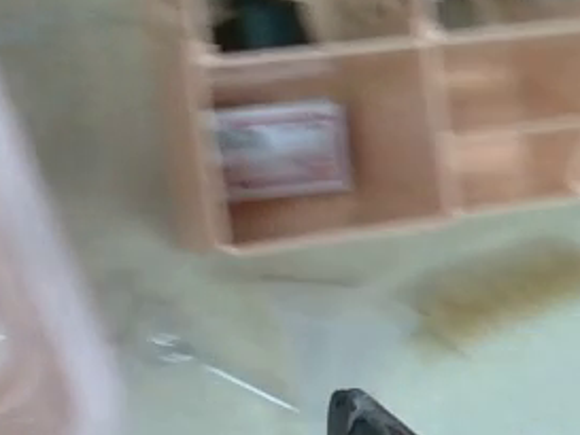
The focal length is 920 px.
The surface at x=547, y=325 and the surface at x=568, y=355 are 1.8cm apart.
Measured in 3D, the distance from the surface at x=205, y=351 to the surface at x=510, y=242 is 14.9cm.
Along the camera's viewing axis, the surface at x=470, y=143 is 40.5cm out.
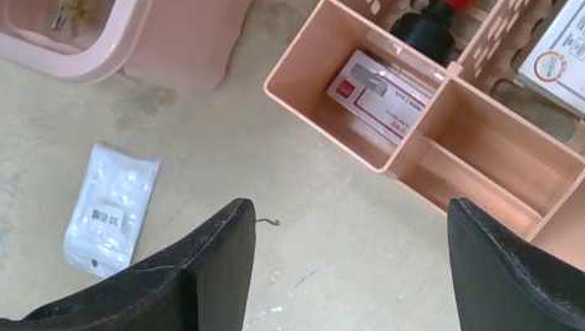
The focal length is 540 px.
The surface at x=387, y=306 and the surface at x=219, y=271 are 26.3cm apart.
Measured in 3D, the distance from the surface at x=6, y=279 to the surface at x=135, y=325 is 44.5cm.
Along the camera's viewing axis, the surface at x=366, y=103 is 35.2cm out.
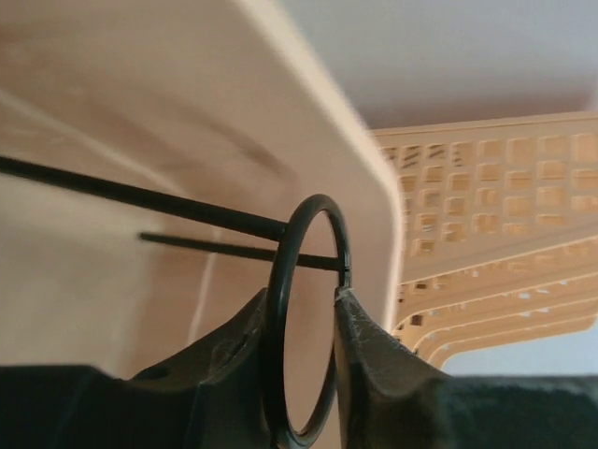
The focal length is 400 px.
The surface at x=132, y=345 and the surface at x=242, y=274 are 7.7cm apart.
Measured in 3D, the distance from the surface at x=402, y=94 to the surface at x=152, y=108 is 26.6cm.
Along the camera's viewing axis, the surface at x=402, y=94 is 34.6cm out.
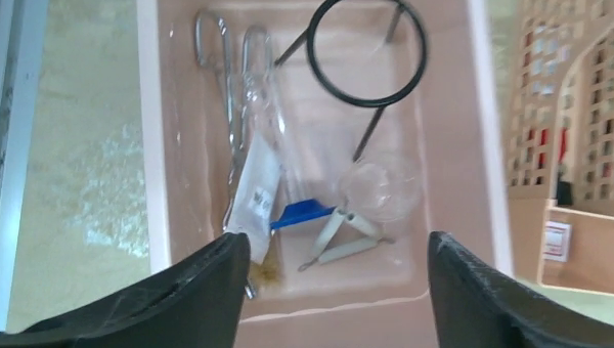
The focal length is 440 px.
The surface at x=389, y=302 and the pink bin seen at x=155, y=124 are 23.0cm apart.
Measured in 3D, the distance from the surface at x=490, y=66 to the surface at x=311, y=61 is 11.5cm.
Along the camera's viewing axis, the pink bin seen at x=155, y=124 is 25.7cm out.
